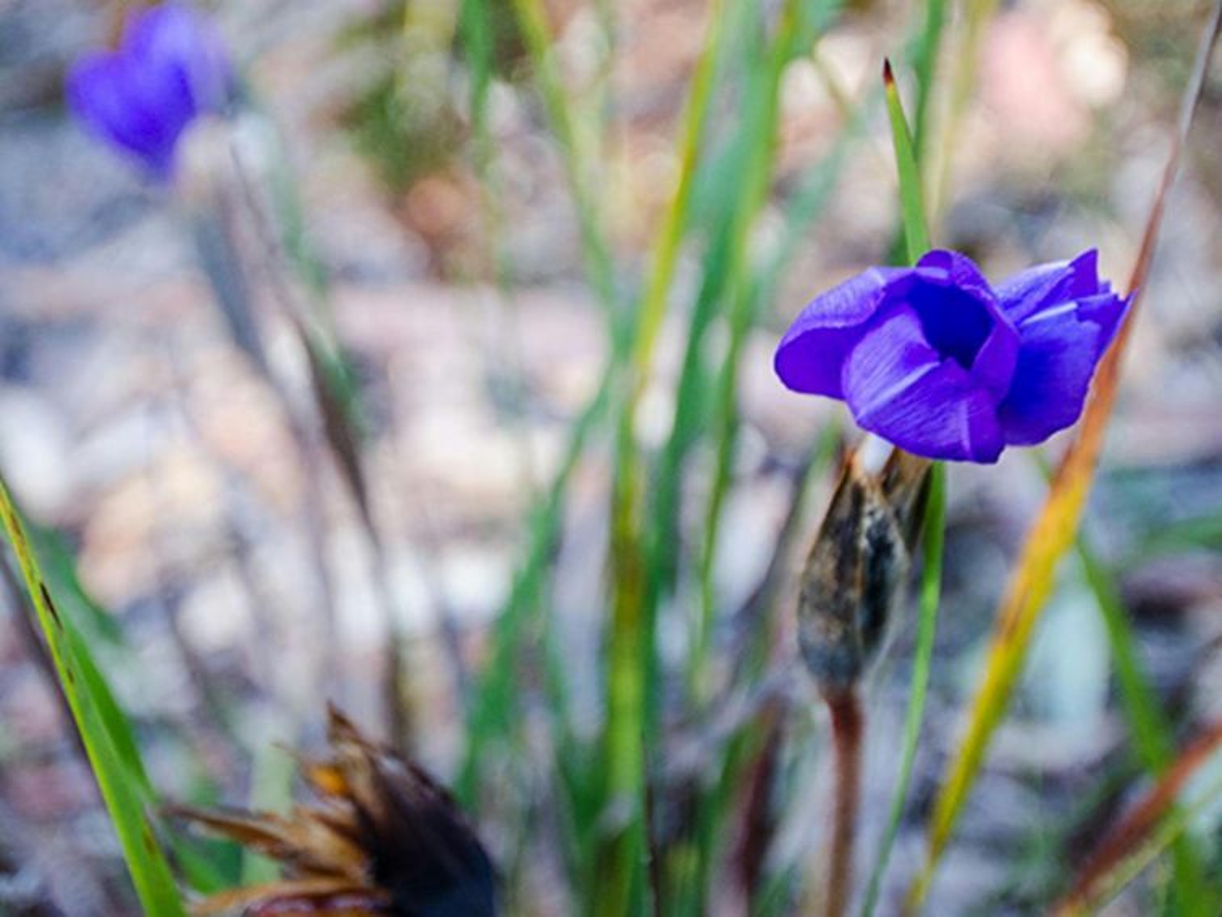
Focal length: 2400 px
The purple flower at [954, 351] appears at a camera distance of 0.21 m.
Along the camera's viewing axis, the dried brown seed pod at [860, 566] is 0.23 m out.
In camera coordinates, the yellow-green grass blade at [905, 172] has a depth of 0.22 m.
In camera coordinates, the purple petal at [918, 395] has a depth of 0.21 m.
